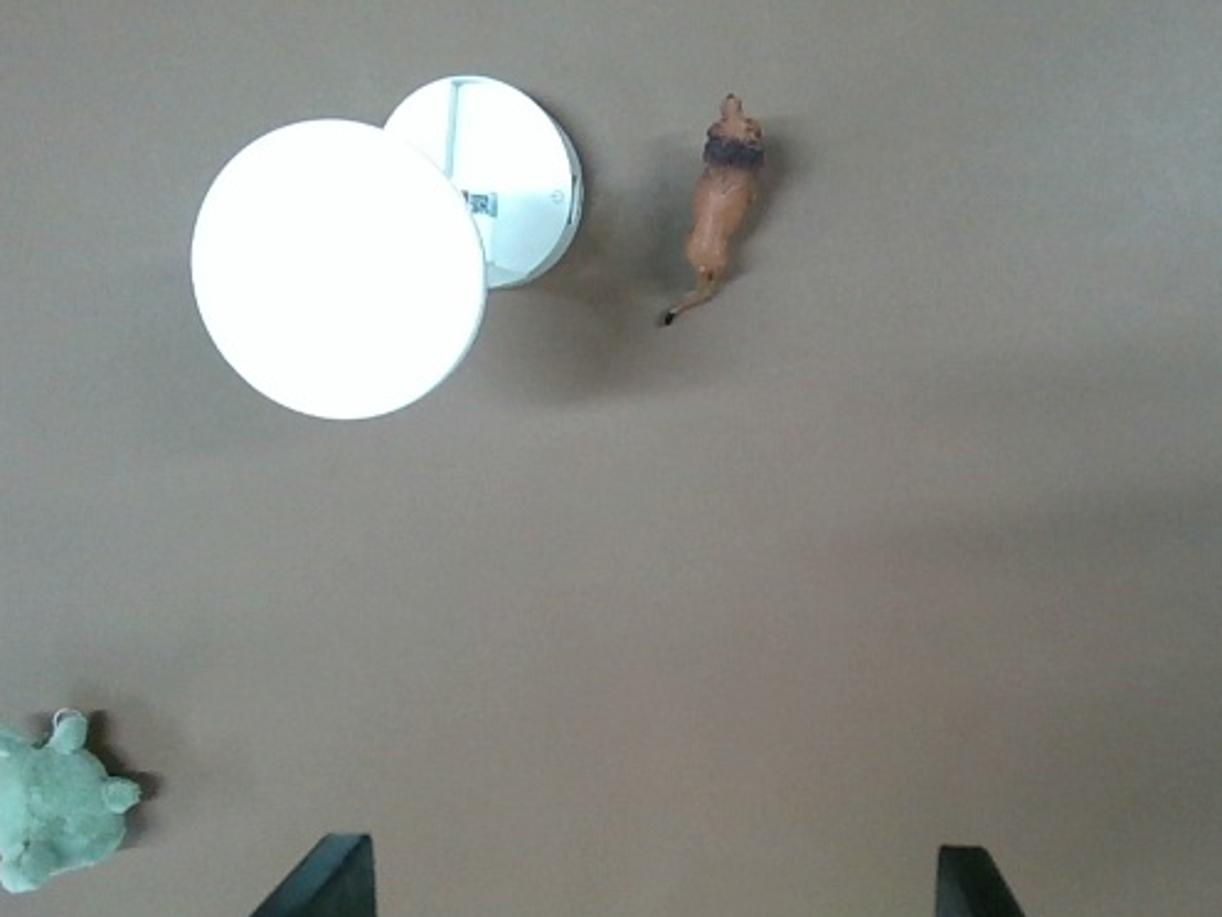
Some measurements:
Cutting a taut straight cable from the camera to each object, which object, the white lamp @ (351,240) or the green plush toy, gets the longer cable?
the green plush toy

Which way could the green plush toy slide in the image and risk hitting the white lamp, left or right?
right

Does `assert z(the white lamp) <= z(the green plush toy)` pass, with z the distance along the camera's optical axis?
yes

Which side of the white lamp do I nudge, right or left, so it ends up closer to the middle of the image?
left

